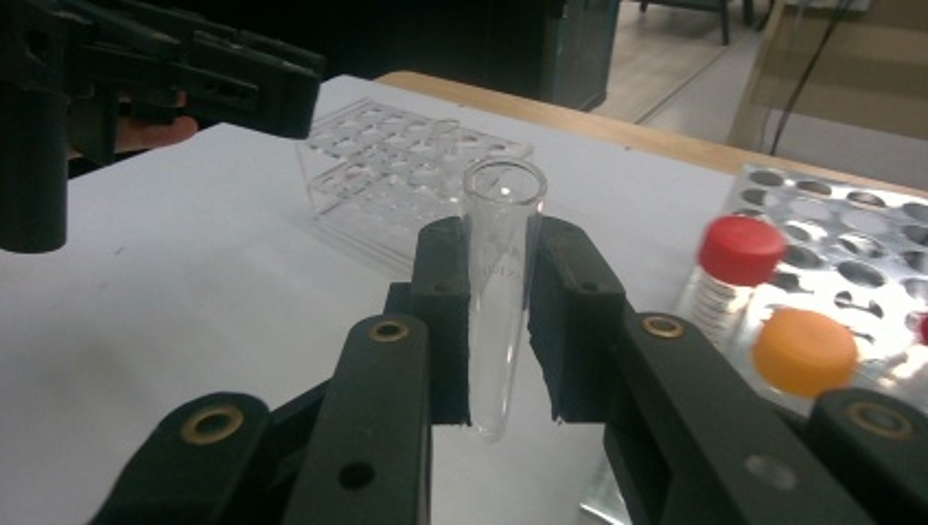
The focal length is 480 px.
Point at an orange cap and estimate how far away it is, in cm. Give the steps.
Position in the image: (804, 351)
Edge pixels: (792, 393), (819, 312)
Apparent size = √((819 − 792)² + (393 − 312)²) = 85 px
True size ≈ 2.1 cm
Depth = focal length × true size / apparent size = 480 × 2.1 / 85 = 11.9 cm
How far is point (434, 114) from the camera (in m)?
0.536
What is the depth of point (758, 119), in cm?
141.3
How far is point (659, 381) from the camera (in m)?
0.061
